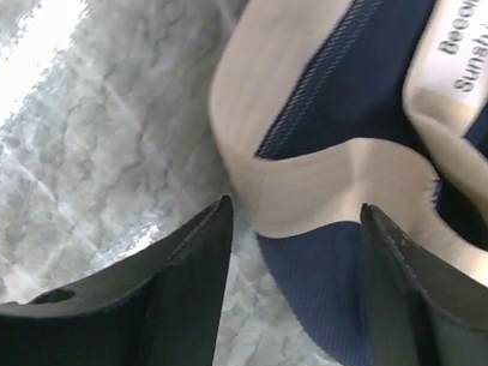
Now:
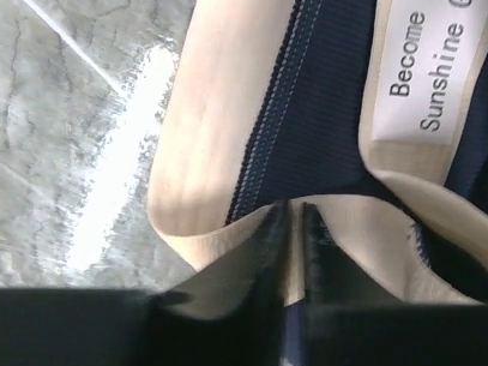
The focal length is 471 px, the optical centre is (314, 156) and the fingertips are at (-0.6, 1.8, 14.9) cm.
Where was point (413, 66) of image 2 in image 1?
[464, 29]
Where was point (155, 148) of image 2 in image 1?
[223, 46]
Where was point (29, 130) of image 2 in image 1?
out of view
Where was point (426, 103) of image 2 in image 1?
[463, 66]
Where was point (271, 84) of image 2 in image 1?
[349, 11]
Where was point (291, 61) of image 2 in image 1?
out of view
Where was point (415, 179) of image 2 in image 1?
[445, 129]
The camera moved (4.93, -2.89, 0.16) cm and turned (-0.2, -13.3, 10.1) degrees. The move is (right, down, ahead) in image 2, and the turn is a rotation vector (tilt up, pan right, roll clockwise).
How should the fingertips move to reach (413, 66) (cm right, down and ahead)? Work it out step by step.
Same point in image 1: (464, 29)
Lens distortion: small
Corrected for the turn = (464, 29) rotated by (0.2, 13.3, -10.1) degrees = (567, -23)
Shift in x = 567 − 413 = 154 px
Pixels from centre = 567 − 314 = 253 px
Depth = (focal length × move right − pixels from centre × move ahead) / shift = (471 × 4.93 − 253 × 0.16) / 154 = (2322.03 − 40.48) / 154 = 2281.55 / 154 = 14.8 cm
Right of the camera = (x − centre x) × depth / focal length = (413 − 314) × 14.8 / 471 = 3.1 cm
Down from the camera = (y − centre y) × depth / focal length = (66 − 156) × 14.8 / 471 = -2.8 cm
From the fingertips = (right, down, depth) − fingertips = (3.1, -2.8, 14.8) − (-0.6, 1.8, 14.9) = (3.7, -4.6, -0.1) cm
If I closed now, would that point be between the fingertips? no
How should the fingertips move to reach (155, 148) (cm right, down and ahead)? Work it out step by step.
Same point in image 1: (223, 46)
Lens distortion: small
Corrected for the turn = (223, 46) rotated by (0.2, 13.3, -10.1) degrees = (315, 54)
Shift in x = 315 − 155 = 160 px
Pixels from centre = 315 − 314 = 1 px
Depth = (focal length × move right − pixels from centre × move ahead) / shift = (471 × 4.93 − 1 × 0.16) / 160 = (2322.03 − 0.16) / 160 = 2321.87 / 160 = 14.5 cm
Right of the camera = (x − centre x) × depth / focal length = (155 − 314) × 14.5 / 471 = -4.9 cm
Down from the camera = (y − centre y) × depth / focal length = (148 − 156) × 14.5 / 471 = -0.2 cm
From the fingertips = (right, down, depth) − fingertips = (-4.9, -0.2, 14.5) − (-0.6, 1.8, 14.9) = (-4.3, -2.0, -0.4) cm
If I closed now, would that point be between the fingertips? maybe
